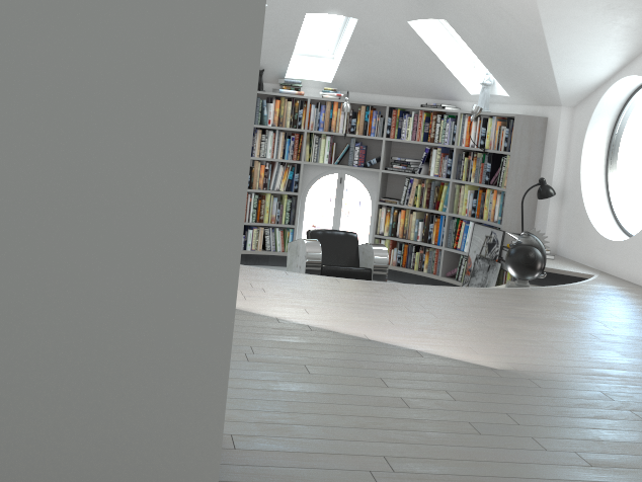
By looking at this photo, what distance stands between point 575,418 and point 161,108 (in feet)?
7.73

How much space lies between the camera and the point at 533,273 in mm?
7666

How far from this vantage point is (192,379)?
241cm

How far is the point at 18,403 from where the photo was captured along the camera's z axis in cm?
233

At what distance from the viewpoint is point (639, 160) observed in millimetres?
32928

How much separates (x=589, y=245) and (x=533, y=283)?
30.0 inches

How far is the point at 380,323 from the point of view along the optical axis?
5.14m

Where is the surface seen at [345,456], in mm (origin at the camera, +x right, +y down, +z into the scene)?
(80, 720, 3074)

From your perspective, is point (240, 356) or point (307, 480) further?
point (240, 356)

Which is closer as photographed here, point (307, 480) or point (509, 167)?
point (307, 480)

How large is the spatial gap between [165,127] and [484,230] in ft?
25.1

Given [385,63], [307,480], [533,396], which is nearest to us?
[307,480]

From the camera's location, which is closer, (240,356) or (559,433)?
(559,433)

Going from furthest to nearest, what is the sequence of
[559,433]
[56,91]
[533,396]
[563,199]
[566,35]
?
1. [563,199]
2. [566,35]
3. [533,396]
4. [559,433]
5. [56,91]

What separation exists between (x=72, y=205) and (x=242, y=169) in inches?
17.7

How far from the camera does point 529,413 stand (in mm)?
3798

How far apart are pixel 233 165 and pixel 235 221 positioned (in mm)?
148

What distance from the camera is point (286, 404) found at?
3.53 m

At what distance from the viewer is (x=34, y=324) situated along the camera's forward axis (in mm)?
2307

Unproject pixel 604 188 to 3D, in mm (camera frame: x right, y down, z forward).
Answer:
(2722, -510, 8842)

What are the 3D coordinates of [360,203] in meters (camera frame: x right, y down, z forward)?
(1.59, -1.54, 36.24)

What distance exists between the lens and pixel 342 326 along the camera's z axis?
4961mm

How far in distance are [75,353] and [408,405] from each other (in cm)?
173
